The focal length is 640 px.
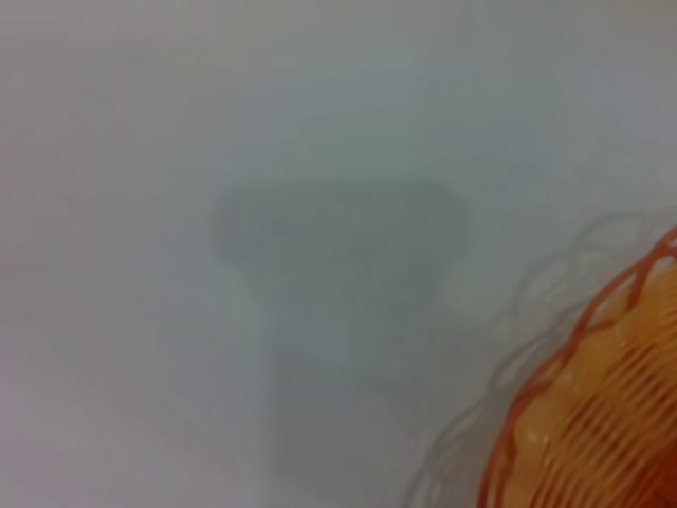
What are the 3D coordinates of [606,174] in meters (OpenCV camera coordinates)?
(0.121, -0.036, 0.286)

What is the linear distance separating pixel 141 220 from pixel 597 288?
0.201 meters

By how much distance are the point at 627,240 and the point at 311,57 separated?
0.172 m

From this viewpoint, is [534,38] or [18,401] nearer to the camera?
[18,401]

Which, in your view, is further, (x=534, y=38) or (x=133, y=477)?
(x=534, y=38)

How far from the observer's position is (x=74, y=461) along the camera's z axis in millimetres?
257

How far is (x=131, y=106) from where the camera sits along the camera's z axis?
12.77 inches

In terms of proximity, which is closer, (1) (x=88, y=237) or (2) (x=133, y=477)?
(2) (x=133, y=477)

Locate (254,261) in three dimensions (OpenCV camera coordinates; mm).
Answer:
(-34, 2, 284)

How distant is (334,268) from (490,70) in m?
0.126

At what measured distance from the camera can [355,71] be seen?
32.1 cm

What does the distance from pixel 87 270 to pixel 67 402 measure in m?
0.059

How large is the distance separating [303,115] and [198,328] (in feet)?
0.376

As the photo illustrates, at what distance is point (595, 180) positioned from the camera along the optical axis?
0.285 meters

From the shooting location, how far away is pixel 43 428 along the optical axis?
263 millimetres

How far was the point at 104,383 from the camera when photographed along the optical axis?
268mm

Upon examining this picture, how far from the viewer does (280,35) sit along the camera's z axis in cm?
33.4

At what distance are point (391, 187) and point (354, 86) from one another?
0.060 meters

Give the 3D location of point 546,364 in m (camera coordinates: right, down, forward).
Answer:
(0.084, 0.042, 0.253)

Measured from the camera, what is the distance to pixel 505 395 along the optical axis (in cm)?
25.1

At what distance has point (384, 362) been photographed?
0.261 meters
